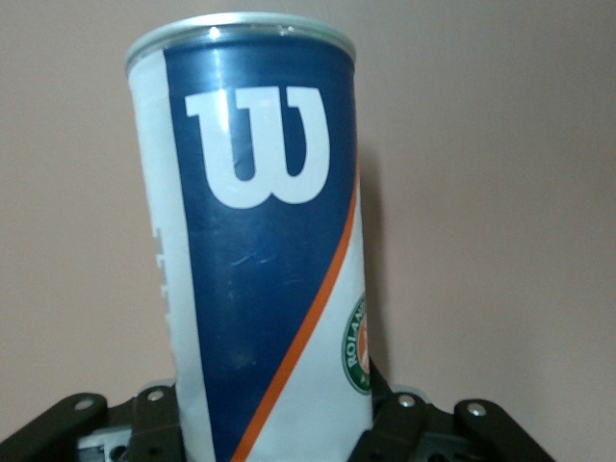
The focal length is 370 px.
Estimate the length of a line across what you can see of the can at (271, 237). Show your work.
Real size ≈ 5.3 cm
Edges: (159, 242), (361, 233)
Size in pixels = sqrt((361 - 159)^2 + (242 - 233)^2) = 202 px
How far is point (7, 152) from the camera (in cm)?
22.4
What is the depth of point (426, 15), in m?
0.190
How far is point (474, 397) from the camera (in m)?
0.201
